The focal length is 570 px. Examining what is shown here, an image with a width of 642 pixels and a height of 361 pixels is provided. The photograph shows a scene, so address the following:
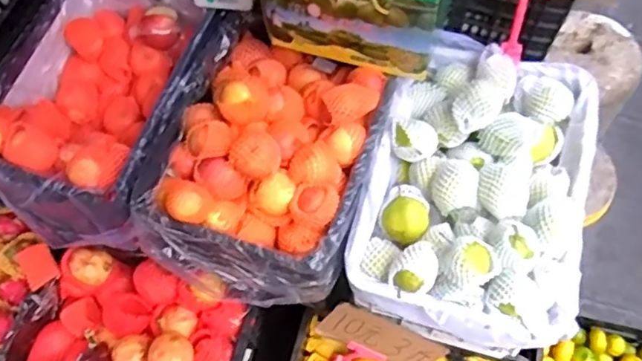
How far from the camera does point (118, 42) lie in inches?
49.37

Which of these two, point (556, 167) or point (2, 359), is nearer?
point (556, 167)

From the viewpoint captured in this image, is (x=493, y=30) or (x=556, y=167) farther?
(x=493, y=30)

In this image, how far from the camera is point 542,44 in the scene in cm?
109.2

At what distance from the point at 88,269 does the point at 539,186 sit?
3.116 ft

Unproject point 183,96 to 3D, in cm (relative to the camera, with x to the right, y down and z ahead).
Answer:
(-25.2, -15.3, 104.6)

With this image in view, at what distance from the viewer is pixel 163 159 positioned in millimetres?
998

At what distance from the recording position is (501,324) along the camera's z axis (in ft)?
2.80

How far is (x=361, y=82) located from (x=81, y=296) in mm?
871

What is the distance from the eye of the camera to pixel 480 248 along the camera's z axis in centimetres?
87.4

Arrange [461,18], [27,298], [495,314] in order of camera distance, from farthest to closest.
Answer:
[27,298] → [461,18] → [495,314]

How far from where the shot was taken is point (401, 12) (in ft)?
2.90

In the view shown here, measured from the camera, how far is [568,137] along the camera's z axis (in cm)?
101.9

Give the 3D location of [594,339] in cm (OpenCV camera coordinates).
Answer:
(58.0, 33.8, 121.4)

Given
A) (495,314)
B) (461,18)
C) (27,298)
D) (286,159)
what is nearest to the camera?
(495,314)

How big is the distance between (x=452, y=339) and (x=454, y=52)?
0.56 meters

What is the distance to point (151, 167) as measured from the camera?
98.8 cm

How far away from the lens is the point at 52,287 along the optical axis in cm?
130.7

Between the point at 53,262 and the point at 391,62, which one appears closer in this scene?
the point at 391,62

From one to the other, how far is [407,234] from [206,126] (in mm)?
379

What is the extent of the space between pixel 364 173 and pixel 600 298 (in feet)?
2.82

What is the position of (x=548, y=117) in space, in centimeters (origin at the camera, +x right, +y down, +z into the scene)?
(40.6, -11.1, 103.6)

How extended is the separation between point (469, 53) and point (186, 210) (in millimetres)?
604
